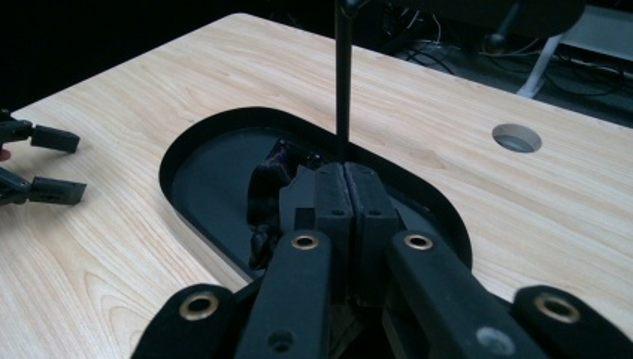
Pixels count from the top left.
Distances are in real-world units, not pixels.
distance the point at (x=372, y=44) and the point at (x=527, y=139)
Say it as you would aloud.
one hundred thirty-two centimetres

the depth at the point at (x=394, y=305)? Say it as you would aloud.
eight centimetres

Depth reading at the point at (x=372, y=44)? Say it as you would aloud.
one hundred fifty-four centimetres

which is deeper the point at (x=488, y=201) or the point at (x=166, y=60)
the point at (x=166, y=60)

